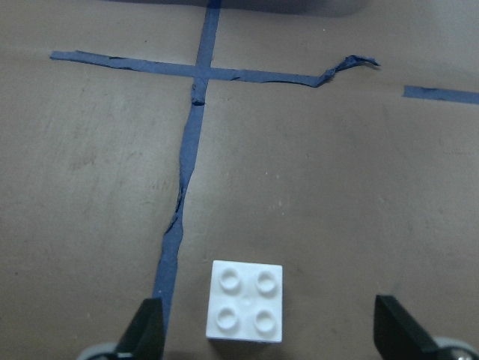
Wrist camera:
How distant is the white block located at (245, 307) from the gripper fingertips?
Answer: Approx. 15mm.
